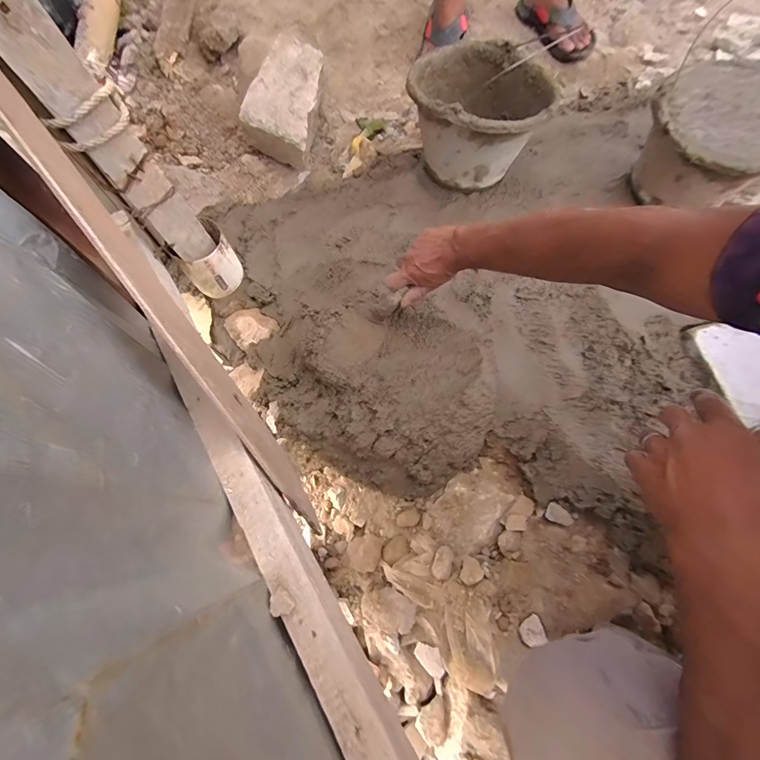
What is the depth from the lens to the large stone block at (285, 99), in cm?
74.2
